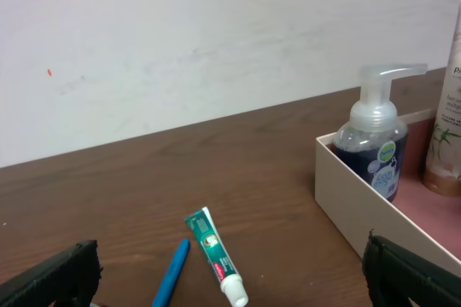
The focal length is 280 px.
Would a sideways shift to the camera's right take the gripper toward or away from the pump bottle at (374, 149)?
=> toward
Which vertical edge of the picture, left or right, is furthest from the pump bottle at (374, 149)?
=> left
